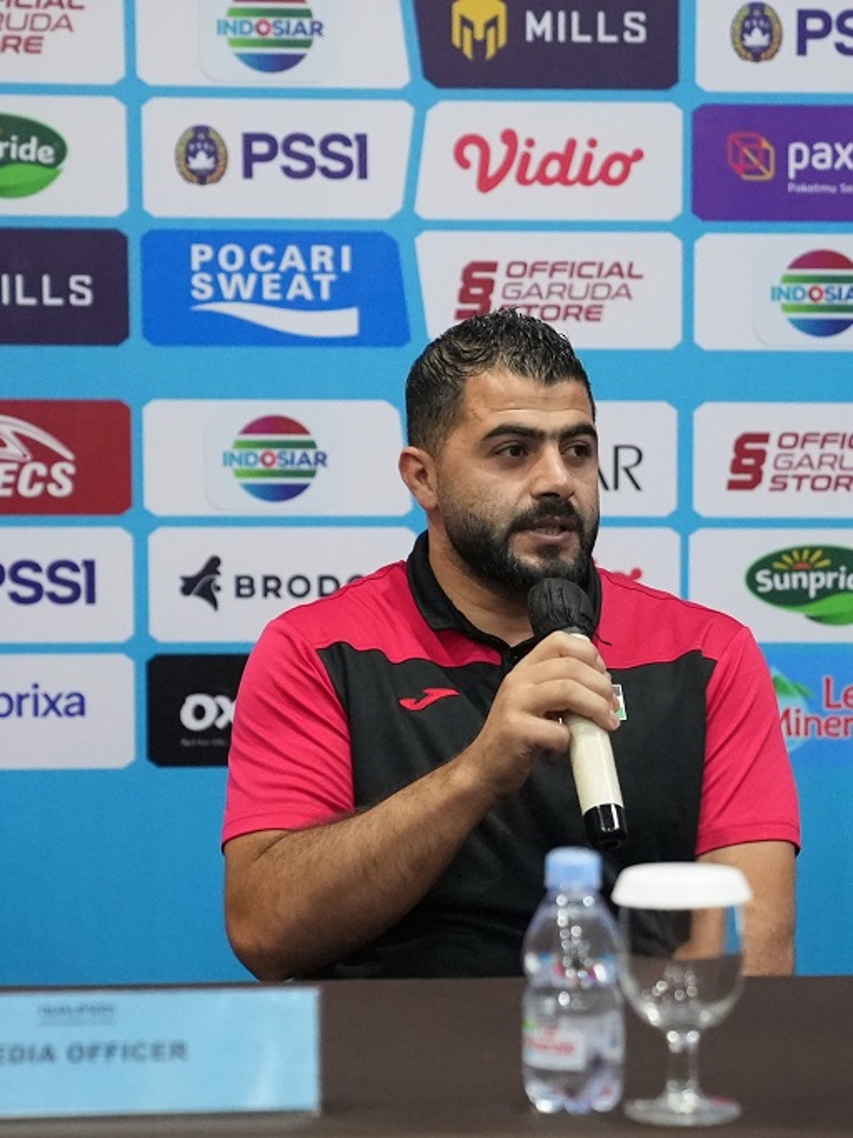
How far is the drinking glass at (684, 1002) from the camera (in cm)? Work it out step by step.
Edges: (678, 862), (678, 1127)
True span ≈ 16.7 cm
Apparent span = 1127 − 862 = 265 px
Focal length ≈ 3310 px
Depth = focal length × true span ÷ apparent span = 3310 × 16.7 ÷ 265 = 208.6 cm
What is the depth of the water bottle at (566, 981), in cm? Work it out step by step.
Edges: (573, 847), (573, 1114)
True span ≈ 17.0 cm
Apparent span = 1114 − 847 = 267 px
Depth = focal length × true span ÷ apparent span = 3310 × 17.0 ÷ 267 = 210.7 cm
